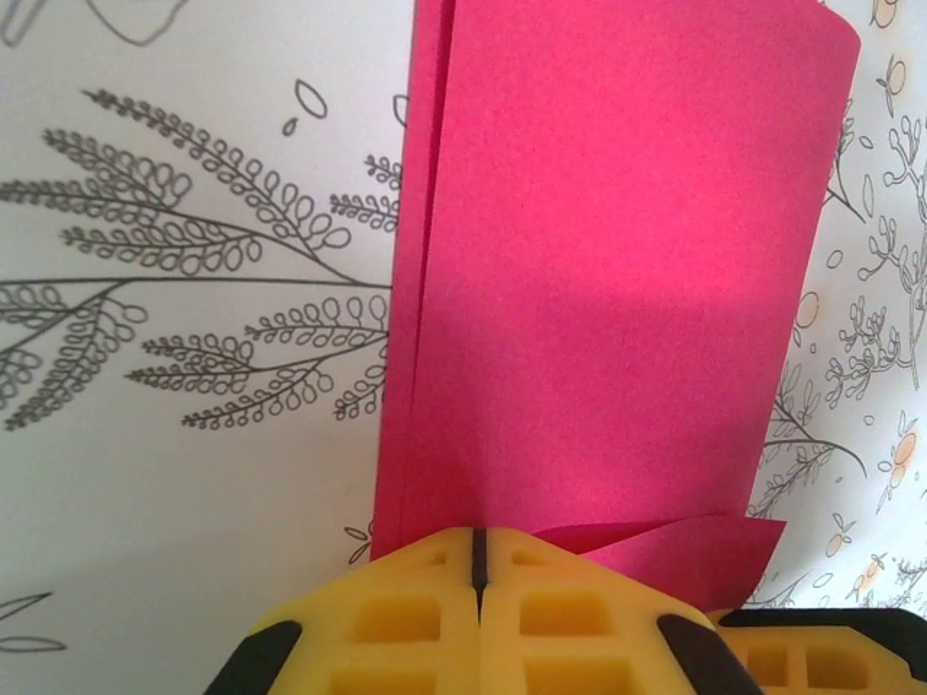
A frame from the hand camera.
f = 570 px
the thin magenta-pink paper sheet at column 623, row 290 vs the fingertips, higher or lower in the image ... higher
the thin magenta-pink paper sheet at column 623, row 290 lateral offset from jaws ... right 25 millimeters
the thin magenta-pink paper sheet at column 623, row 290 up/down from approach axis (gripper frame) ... up 38 millimeters
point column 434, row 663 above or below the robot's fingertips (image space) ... below
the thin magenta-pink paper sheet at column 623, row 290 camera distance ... 97 millimeters
